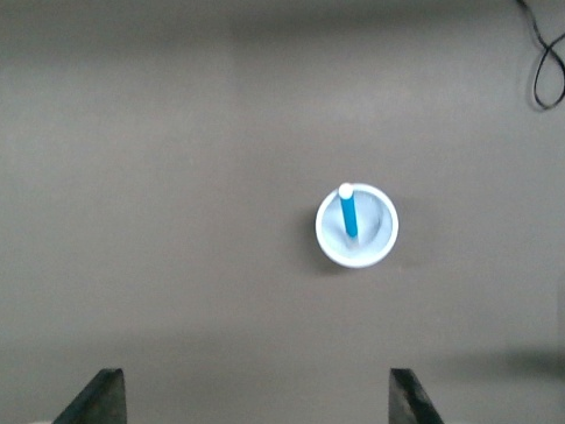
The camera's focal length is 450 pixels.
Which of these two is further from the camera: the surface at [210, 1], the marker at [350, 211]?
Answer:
the surface at [210, 1]
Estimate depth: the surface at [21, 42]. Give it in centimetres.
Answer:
60.3 centimetres
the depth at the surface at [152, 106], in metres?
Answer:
0.599 metres
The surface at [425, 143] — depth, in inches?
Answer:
23.0 inches
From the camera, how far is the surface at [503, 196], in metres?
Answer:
0.584 metres
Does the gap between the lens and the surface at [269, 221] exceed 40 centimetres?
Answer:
yes
